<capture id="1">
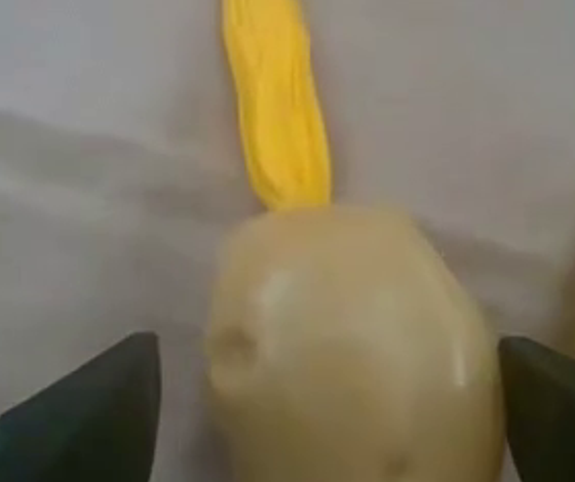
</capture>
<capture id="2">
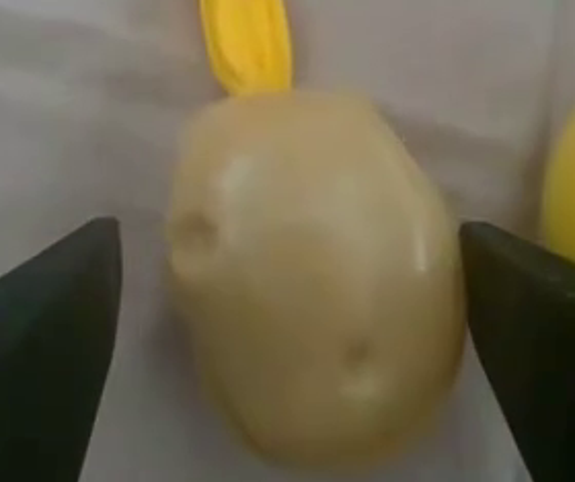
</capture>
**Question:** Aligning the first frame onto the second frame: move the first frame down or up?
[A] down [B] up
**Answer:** [B]

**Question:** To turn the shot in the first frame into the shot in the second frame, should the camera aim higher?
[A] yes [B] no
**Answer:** [B]

